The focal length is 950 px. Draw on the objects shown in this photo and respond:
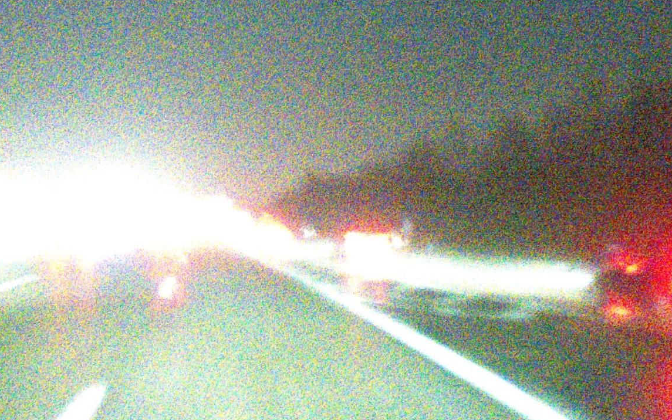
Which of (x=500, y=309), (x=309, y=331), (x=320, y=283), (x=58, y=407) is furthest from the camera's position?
(x=320, y=283)

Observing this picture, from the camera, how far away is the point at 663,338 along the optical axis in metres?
14.3

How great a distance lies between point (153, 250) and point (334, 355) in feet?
140

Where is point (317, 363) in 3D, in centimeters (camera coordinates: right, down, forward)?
(-21, 162, 1049)

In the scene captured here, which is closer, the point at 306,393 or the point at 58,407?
the point at 58,407

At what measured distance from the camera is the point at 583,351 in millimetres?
12111

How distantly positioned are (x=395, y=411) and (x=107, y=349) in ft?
15.4

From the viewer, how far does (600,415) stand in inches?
294

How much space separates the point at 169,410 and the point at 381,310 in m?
9.58

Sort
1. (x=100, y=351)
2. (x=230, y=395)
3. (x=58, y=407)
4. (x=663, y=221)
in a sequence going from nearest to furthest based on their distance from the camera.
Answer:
(x=58, y=407), (x=230, y=395), (x=100, y=351), (x=663, y=221)

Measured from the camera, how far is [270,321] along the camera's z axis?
1546 cm

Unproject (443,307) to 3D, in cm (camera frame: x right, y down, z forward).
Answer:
(214, 186, 1910)

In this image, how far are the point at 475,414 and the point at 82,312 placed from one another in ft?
30.0

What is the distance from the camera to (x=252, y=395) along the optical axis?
8642mm

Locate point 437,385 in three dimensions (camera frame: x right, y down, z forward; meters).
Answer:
(0.98, 1.62, 9.23)

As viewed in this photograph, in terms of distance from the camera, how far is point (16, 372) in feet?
31.4

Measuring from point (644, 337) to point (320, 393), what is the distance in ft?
22.4

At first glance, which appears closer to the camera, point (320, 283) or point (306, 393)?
point (306, 393)

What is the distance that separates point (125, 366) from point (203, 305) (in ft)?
26.0

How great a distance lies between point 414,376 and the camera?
9849 millimetres

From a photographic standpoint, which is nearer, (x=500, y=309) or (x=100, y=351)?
(x=100, y=351)

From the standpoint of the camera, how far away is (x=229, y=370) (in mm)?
10005

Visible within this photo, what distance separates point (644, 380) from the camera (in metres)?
9.86
